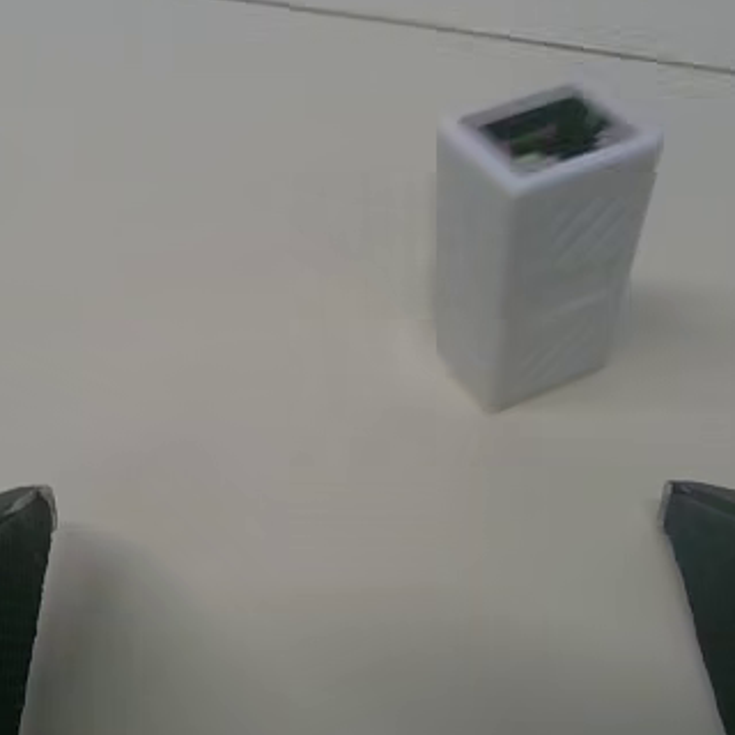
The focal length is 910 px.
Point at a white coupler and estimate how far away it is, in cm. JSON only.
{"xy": [543, 249], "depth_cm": 9.6}
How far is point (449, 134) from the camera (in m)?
0.095
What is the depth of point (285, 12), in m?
0.172
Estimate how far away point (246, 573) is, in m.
0.103
